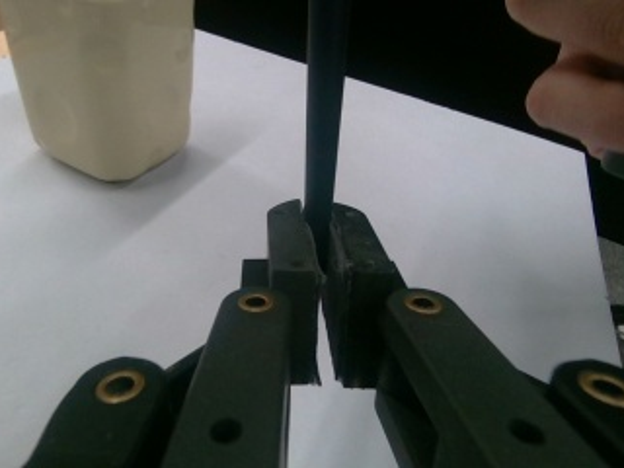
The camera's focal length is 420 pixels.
(1) What is the depth value of the spot at pixel [605, 303]? Answer in a sentence.
Solution: The z-distance from the camera to the spot at pixel [605, 303] is 0.267 m.
(2) What is the depth value of the dark stick at [324, 117]? Answer in a sentence.
Solution: The z-distance from the camera to the dark stick at [324, 117] is 0.088 m.
(3) What is the depth value of the spot at pixel [301, 340]? Answer in a sentence.
Solution: The z-distance from the camera to the spot at pixel [301, 340] is 0.083 m.
(4) What is the depth value of the spot at pixel [515, 156]? Answer in a sentence.
Solution: The z-distance from the camera to the spot at pixel [515, 156] is 0.384 m.
